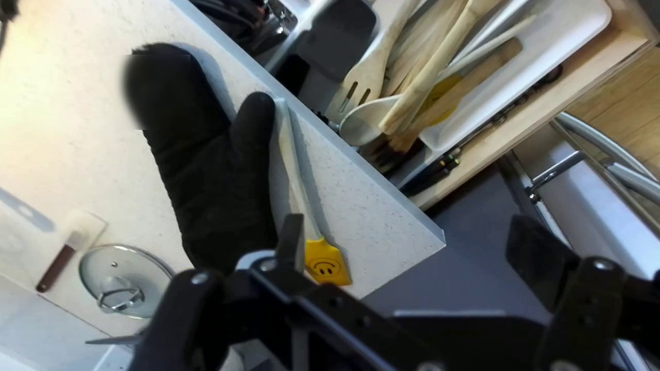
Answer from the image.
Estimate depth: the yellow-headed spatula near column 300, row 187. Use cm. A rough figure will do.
It's 50 cm away.
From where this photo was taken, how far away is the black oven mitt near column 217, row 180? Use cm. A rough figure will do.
Approximately 48 cm.
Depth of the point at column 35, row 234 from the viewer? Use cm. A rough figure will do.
I'd say 62 cm.
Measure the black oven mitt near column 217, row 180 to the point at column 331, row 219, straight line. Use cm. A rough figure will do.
Roughly 17 cm.
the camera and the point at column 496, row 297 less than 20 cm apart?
no
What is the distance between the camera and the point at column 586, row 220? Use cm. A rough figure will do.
I'd estimate 44 cm.
